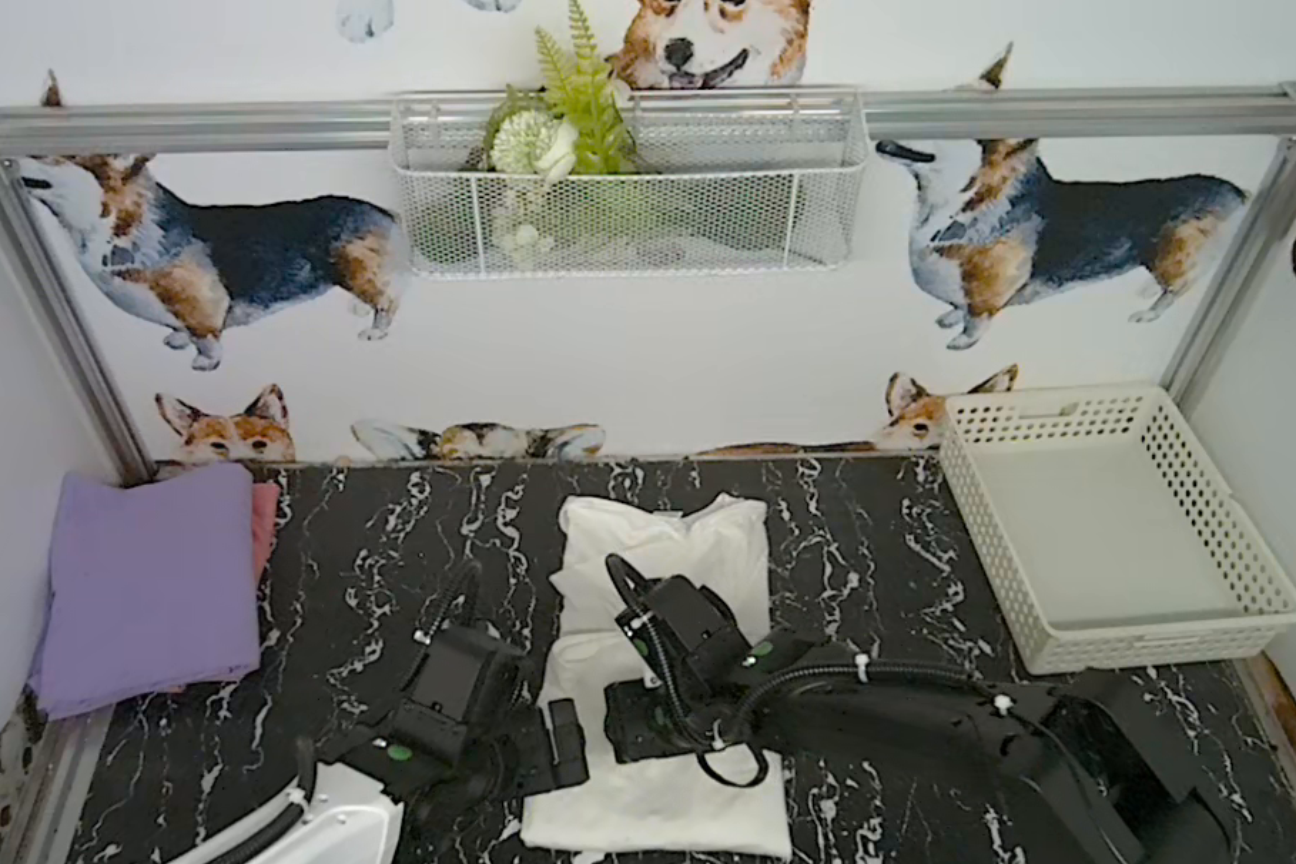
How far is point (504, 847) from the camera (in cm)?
93.8
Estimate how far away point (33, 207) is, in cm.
101.0
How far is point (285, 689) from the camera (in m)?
1.050
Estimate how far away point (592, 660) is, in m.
1.012
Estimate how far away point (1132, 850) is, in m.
0.536
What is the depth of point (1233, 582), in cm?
109.6
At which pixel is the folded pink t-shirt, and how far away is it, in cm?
(264, 496), 118.6 cm
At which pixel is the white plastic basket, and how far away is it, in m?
(1115, 539), 1.124 m
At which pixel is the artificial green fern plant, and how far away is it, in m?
(566, 120), 0.834 m
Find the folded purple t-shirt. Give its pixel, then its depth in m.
(153, 588), 1.071 m
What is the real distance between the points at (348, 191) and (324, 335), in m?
0.178
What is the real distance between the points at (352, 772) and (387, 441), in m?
0.700
